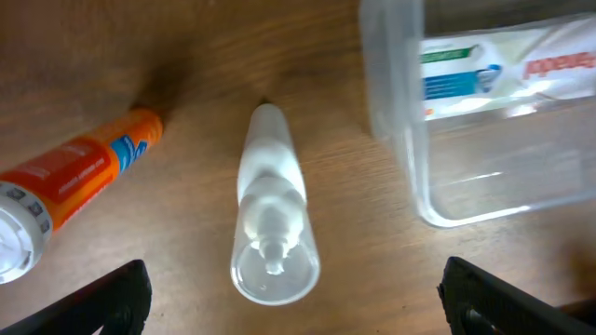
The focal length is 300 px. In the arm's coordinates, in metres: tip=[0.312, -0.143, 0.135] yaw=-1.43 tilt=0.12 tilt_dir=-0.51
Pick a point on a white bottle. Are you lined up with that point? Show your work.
White bottle: at (276, 268)
Spot straight below the gripper: (294, 249)
Error right in the picture ≈ -0.007 m
Error up in the picture ≈ -0.005 m
Picture right, in the arm's axes = (cos(yaw), sin(yaw)) = (cos(-1.43), sin(-1.43)) = (0.140, -0.990)
Picture up, in the arm's axes = (-sin(yaw), cos(yaw)) = (0.990, 0.140)
Move = error right × picture right + error up × picture up = -0.007 × (0.140, -0.990) + (-0.005) × (0.990, 0.140) = (-0.006, 0.006) m
Goal = tip + move = (0.312, -0.143) + (-0.006, 0.006) = (0.306, -0.137) m
Distance to move = √((-0.006)² + 0.006²) = 0.008 m
Lined up (within 0.02 m)? 0.008 < 0.02, so yes
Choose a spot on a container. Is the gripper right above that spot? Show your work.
Container: at (497, 161)
Spot straight below the gripper: (294, 249)
Error right in the picture ≈ 0.179 m
Error up in the picture ≈ -0.017 m (measured in the arm's xy plane; from this camera angle, the point appears above the landing spot)
Picture right, in the arm's axes = (cos(yaw), sin(yaw)) = (cos(-1.43), sin(-1.43)) = (0.140, -0.990)
Picture up, in the arm's axes = (-sin(yaw), cos(yaw)) = (0.990, 0.140)
Move = error right × picture right + error up × picture up = 0.179 × (0.140, -0.990) + (-0.017) × (0.990, 0.140) = (0.008, -0.180) m
Goal = tip + move = (0.312, -0.143) + (0.008, -0.180) = (0.320, -0.323) m
Distance to move = √(0.008² + (-0.180)²) = 0.180 m
Lined up (within 0.02 m)? 0.180 ≥ 0.02, so no
